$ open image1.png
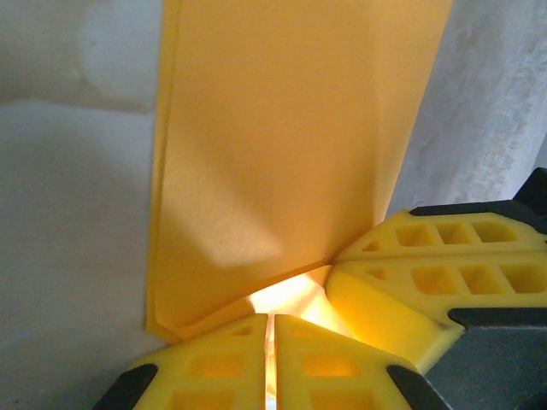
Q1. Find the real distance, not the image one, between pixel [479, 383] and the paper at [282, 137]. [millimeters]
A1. 87 millimeters

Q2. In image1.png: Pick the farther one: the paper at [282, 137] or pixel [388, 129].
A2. Pixel [388, 129]

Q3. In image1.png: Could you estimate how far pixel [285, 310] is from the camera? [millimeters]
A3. 101 millimeters

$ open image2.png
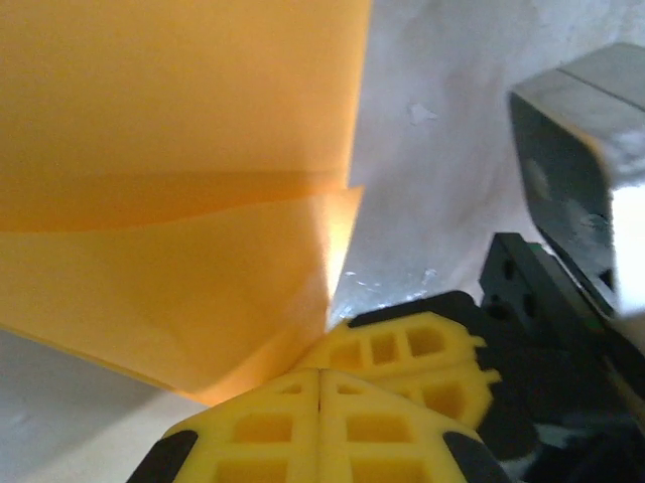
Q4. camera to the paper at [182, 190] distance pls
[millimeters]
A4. 79 millimeters

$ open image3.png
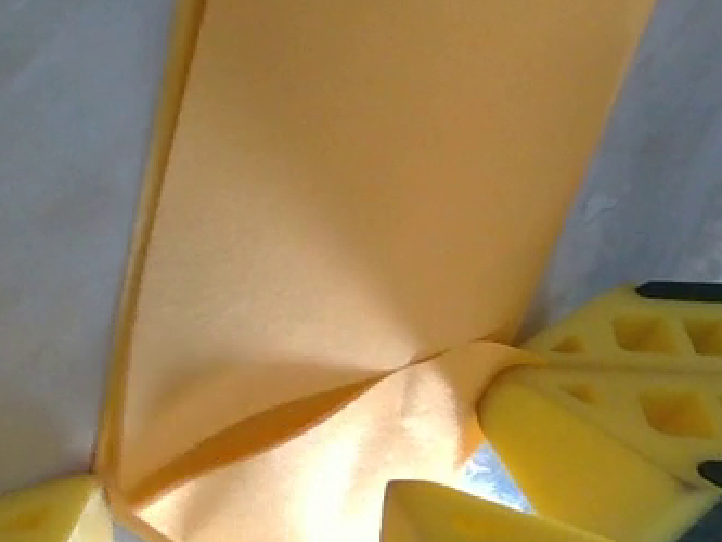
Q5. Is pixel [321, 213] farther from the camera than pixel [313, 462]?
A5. No

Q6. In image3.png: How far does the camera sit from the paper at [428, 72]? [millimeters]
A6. 106 millimeters

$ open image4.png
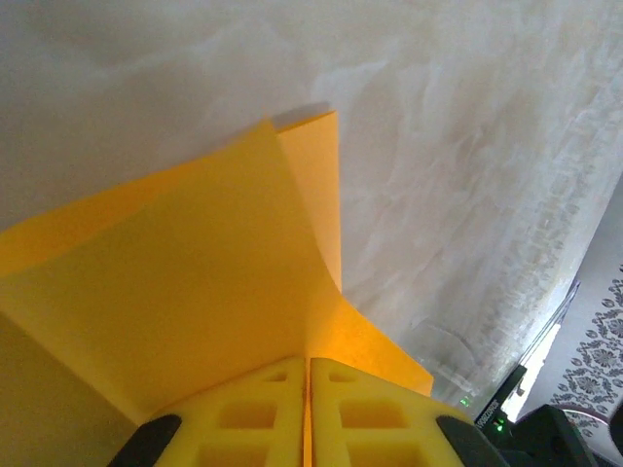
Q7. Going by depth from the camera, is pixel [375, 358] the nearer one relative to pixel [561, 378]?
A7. Yes

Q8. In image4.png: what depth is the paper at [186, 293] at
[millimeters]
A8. 62 millimeters

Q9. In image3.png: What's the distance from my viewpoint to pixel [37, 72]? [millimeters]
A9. 63 millimeters

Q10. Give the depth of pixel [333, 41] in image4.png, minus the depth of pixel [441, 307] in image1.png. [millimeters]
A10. -20 millimeters

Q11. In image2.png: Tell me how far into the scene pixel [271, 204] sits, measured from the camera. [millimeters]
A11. 96 millimeters

